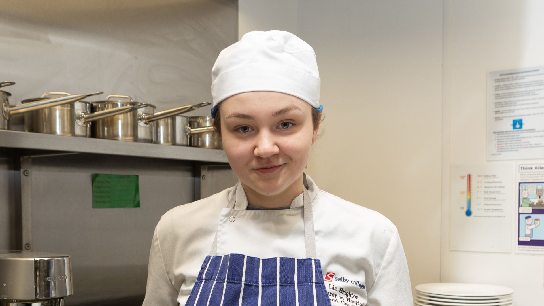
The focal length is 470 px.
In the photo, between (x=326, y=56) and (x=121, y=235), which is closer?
(x=121, y=235)

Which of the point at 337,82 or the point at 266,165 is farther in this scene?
the point at 337,82

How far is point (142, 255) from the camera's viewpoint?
193 centimetres

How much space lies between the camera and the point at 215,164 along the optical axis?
209 cm

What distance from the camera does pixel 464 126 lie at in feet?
6.91

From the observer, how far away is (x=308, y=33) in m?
2.62

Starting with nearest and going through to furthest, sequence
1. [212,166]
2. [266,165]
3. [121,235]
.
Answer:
[266,165], [121,235], [212,166]

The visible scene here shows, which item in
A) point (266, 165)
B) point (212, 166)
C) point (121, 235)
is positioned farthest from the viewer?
point (212, 166)

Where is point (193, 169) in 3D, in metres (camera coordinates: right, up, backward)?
(-0.36, -0.07, -2.17)

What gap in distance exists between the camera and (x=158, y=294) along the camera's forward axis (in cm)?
122

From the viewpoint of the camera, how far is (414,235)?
2.22m

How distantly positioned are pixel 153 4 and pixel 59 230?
3.26ft

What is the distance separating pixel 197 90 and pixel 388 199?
106cm

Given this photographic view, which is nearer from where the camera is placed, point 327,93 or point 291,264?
point 291,264

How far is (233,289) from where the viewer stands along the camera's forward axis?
1.07 m

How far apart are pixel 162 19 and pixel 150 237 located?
3.05ft

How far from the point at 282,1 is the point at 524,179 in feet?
4.95

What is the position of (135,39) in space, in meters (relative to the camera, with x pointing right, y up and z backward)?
(-0.56, 0.46, -1.92)

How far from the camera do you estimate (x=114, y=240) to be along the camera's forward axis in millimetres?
1818

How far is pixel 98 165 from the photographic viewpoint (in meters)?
1.75

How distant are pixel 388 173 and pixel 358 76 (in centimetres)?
53

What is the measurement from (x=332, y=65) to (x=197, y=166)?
918 mm

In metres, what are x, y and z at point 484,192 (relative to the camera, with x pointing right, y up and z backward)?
(0.92, -0.17, -2.05)
